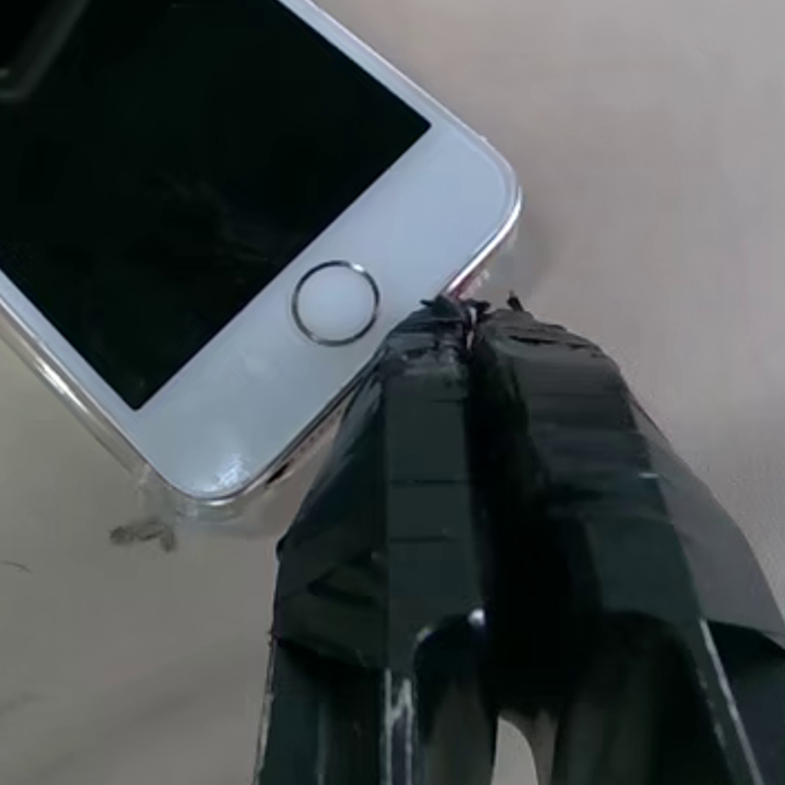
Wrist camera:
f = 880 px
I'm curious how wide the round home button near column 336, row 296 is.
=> approx. 10 mm
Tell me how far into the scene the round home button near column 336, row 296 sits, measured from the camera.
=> approx. 107 mm
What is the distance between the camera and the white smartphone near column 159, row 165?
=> approx. 112 mm
